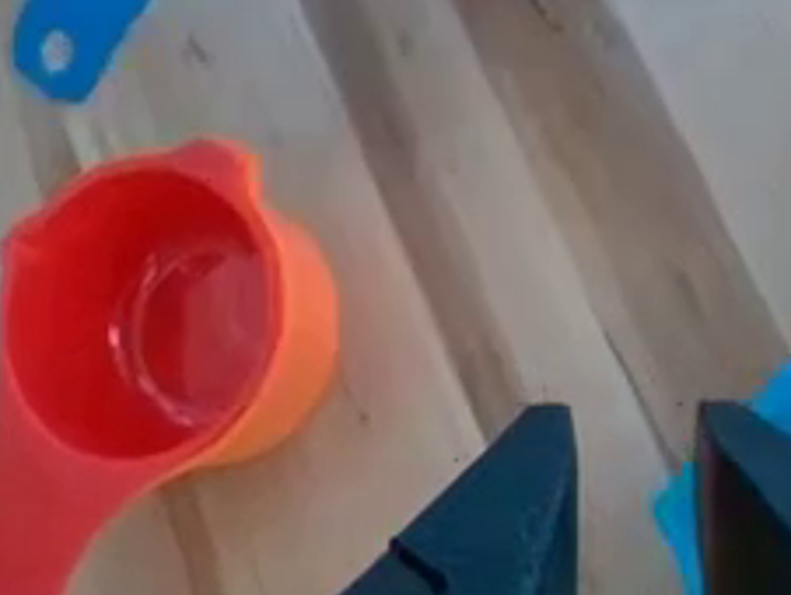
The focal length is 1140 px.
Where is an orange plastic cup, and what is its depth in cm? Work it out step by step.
Location: (169, 288)
Endpoints: (4, 275), (181, 474)
Size in the image = sqrt((181 - 4)^2 + (474 - 275)^2) = 266 px
Physical size: about 7.2 cm
Distance = focal length * physical size / size in the image = 1140 * 7.2 / 266 = 30.9 cm
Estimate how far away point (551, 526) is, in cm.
7.9
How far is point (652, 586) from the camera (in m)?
0.31
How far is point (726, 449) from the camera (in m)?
0.09
